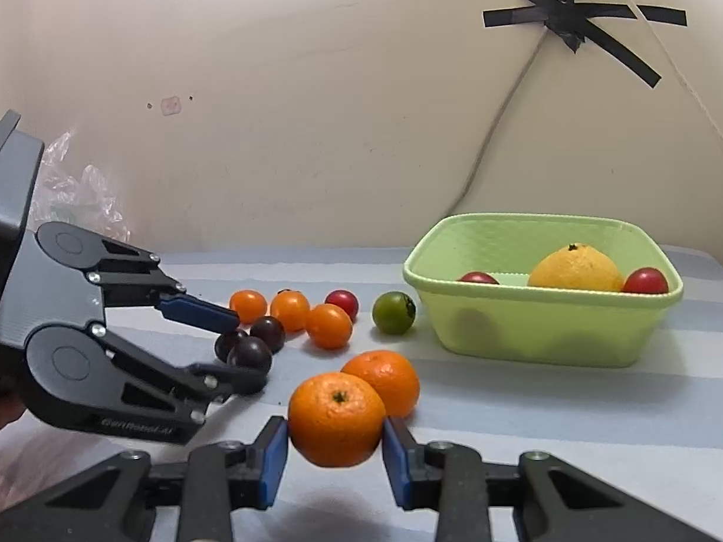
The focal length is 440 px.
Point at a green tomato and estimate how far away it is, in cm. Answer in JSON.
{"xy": [394, 309], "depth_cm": 29.8}
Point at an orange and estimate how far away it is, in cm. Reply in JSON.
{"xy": [335, 413], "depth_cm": 13.7}
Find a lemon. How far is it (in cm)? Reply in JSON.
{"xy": [578, 266], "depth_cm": 22.5}
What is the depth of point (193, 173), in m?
0.580
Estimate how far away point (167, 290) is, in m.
0.249
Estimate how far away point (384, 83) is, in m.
0.440
